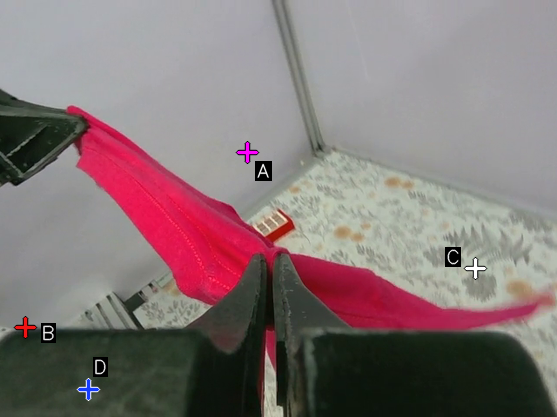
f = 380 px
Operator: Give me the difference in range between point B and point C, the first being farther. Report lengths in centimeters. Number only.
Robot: 12.1
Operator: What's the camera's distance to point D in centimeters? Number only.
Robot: 3.0
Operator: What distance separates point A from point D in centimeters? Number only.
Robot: 102.9
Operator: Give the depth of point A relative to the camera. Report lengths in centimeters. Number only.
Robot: 104.3
